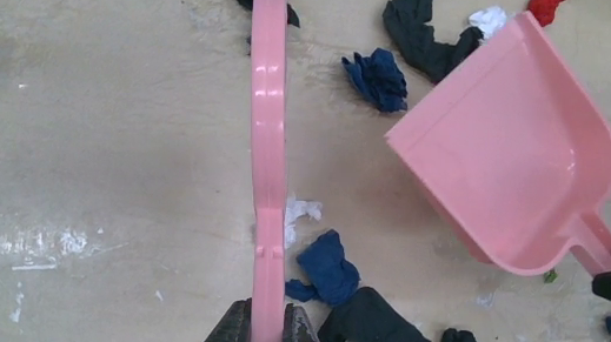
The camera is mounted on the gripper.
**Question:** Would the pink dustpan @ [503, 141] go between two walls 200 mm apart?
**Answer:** yes

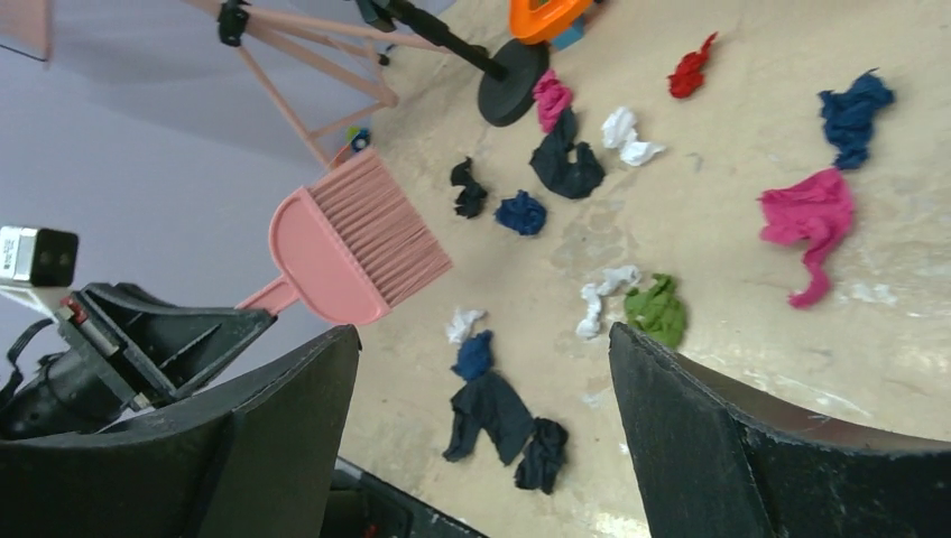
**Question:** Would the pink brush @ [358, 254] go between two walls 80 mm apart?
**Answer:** no

